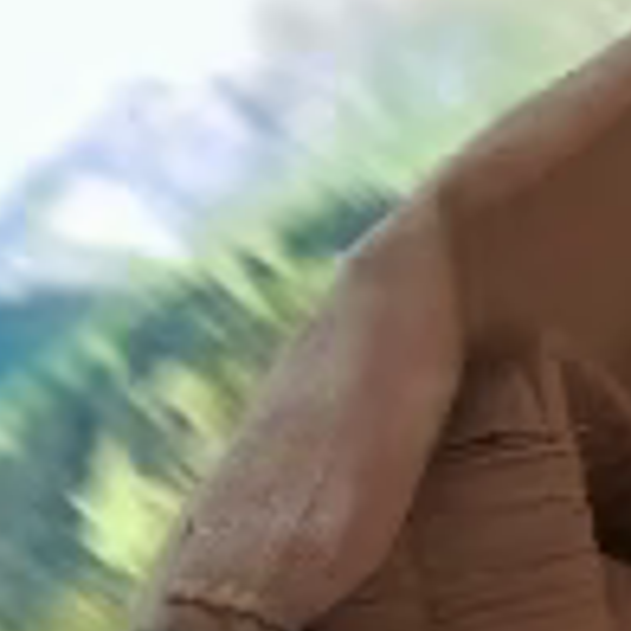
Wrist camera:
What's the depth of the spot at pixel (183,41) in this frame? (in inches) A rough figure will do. Estimated at 30 in.
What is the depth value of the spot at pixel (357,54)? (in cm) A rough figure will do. 74 cm, roughly.
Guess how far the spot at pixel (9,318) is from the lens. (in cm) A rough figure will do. It's 71 cm away.
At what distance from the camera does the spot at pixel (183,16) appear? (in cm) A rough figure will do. I'd estimate 77 cm.
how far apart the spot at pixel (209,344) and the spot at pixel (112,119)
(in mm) 134 mm
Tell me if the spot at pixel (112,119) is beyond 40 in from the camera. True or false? false
